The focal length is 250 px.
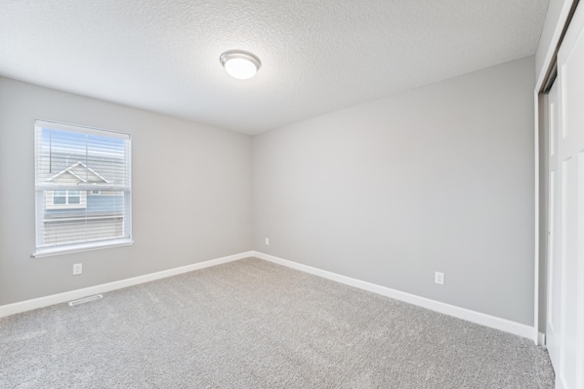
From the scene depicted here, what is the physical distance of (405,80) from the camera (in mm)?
2573

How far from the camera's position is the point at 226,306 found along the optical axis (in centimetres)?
271

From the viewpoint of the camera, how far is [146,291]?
308 centimetres

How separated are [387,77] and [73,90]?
11.3 ft

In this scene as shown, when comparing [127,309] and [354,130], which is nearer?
[127,309]

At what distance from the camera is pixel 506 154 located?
2.22 meters

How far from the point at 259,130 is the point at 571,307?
417cm

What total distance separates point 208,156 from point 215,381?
3266 mm

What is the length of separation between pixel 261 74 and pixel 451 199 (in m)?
2.30

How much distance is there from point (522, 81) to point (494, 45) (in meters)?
0.46

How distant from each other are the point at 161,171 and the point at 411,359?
3.67 m

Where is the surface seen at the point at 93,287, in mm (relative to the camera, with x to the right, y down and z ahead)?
(-2417, 1134, 2987)

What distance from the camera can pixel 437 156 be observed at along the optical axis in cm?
260

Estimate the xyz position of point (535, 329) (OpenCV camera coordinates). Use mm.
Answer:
(1988, 1104, 2017)

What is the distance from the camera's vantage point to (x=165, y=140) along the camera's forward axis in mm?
3645

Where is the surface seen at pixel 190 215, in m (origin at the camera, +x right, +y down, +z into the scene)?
(-1.62, 0.34, 3.94)

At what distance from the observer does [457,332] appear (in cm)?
219

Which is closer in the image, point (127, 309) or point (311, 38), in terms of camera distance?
point (311, 38)

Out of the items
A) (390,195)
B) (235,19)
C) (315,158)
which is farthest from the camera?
(315,158)

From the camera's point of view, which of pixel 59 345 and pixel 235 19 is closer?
pixel 235 19

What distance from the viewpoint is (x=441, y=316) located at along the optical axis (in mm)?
2480

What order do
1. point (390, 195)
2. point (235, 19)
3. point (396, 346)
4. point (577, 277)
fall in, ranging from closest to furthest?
1. point (577, 277)
2. point (235, 19)
3. point (396, 346)
4. point (390, 195)

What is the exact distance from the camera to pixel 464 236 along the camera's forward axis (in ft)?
7.99
